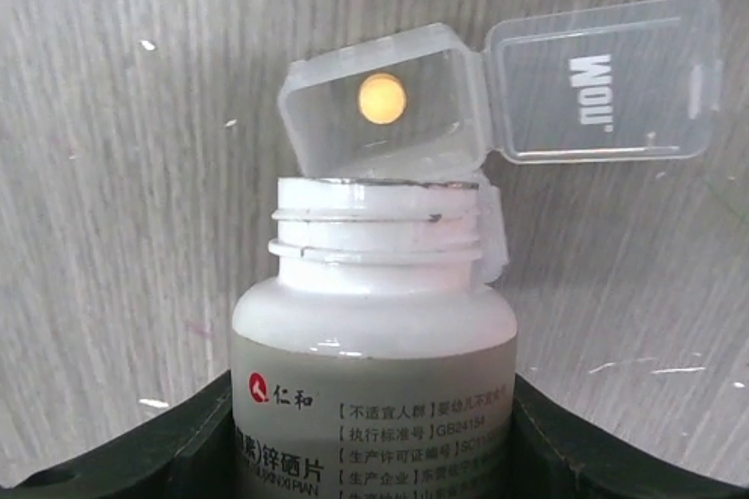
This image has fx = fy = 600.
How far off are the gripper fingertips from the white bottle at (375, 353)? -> 6.5cm
